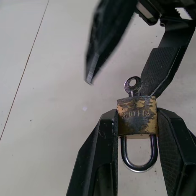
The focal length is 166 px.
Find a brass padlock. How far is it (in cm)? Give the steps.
Location: (137, 115)
Edge pixels: (134, 76), (141, 172)
Span in pixels = √((141 - 134)² + (172 - 76)²) = 96 px
Real span ≈ 5.6 cm
Distance = focal length · real span / span in pixels = 166 · 5.6 / 96 = 9.7 cm
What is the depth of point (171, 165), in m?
0.070
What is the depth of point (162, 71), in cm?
10.8
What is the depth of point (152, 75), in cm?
11.0
